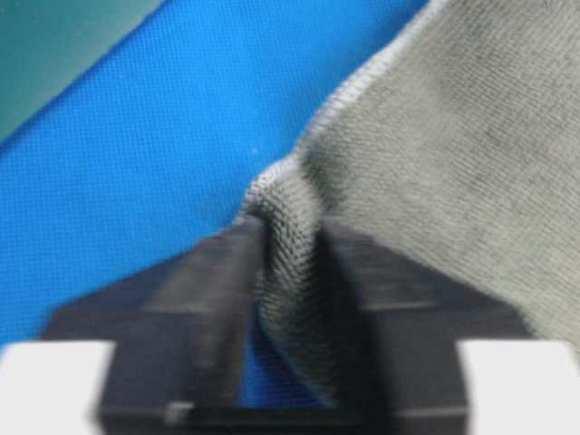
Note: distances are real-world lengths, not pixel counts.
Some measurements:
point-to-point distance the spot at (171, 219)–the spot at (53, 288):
3 cm.
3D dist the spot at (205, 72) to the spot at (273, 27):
2 cm.
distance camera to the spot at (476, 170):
16 cm.
